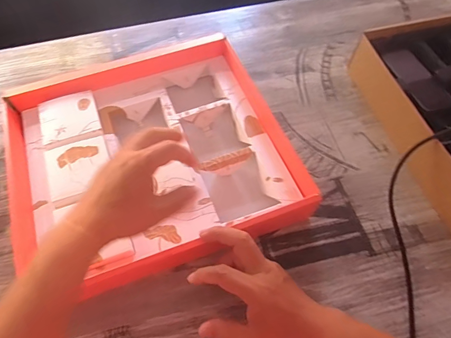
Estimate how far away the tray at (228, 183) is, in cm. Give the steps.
Endpoints: (16, 273), (307, 169)
Actual size: about 46.3 cm
Apparent size = sqrt((307 - 16)^2 + (273 - 169)^2) = 309 px
Focal length: about 350 px
Depth = focal length * actual size / apparent size = 350 * 46.3 / 309 = 52.4 cm
